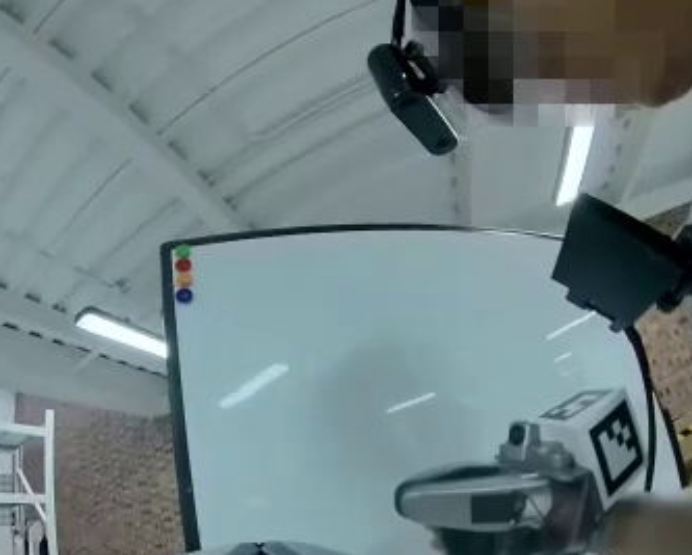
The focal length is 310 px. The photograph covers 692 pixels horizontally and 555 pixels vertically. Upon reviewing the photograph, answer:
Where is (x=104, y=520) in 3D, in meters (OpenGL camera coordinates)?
(-2.717, -2.735, -2.171)

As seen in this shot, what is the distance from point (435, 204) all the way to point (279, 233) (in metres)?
2.098

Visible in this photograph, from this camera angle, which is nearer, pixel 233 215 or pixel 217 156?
pixel 217 156

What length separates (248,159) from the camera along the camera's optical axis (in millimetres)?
1692

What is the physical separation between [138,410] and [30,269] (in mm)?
1879

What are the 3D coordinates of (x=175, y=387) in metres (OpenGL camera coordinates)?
(-0.234, -0.146, -0.374)

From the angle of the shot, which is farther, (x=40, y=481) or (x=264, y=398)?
(x=40, y=481)

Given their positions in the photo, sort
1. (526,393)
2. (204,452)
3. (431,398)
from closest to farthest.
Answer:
1. (204,452)
2. (431,398)
3. (526,393)

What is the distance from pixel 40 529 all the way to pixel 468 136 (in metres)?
6.458

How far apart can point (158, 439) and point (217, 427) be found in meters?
3.266

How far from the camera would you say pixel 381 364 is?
49.4 centimetres

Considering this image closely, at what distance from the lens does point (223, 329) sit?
1.491 feet

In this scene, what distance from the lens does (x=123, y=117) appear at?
44.49 inches

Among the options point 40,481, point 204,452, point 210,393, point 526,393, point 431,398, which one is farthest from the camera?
point 40,481

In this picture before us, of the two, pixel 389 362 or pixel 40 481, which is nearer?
pixel 389 362

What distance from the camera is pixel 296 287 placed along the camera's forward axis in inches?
21.33

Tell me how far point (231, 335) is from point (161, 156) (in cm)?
123.4

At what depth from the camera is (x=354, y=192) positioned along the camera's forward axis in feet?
7.080

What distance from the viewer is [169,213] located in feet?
5.533

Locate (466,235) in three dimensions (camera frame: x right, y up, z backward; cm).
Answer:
(27.8, 10.2, -77.7)

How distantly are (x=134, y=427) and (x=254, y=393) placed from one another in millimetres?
3573

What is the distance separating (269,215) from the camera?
6.667ft

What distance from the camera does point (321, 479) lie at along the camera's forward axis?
0.356 meters
